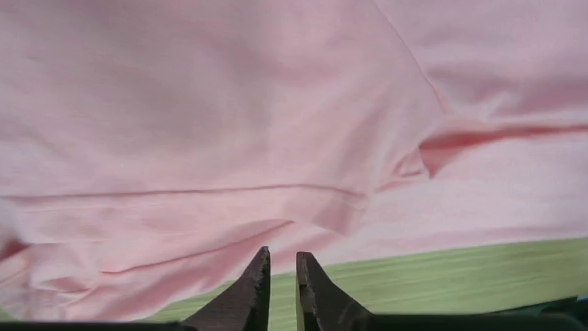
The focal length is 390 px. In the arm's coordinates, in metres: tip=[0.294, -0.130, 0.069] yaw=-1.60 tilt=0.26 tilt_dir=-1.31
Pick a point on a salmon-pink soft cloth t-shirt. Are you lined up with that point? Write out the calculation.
Salmon-pink soft cloth t-shirt: pixel (178, 118)
Spot straight below the gripper: (254, 159)
Offset right in the image ≈ -0.031 m
Offset up in the image ≈ 0.028 m
Image right, in the arm's axes = (cos(yaw), sin(yaw)) = (cos(-1.60), sin(-1.60)) = (-0.029, -1.000)
Image up, in the arm's axes = (-sin(yaw), cos(yaw)) = (1.000, -0.029)
Move = offset right · image right + offset up · image up = -0.031 · (-0.029, -1.000) + 0.028 · (1.000, -0.029) = (0.029, 0.030) m
Goal = tip + move = (0.294, -0.130) + (0.029, 0.030) = (0.323, -0.100) m
Length of the move = √(0.029² + 0.030²) = 0.042 m
Lined up (within 0.02 m)? 0.042 ≥ 0.02, so no
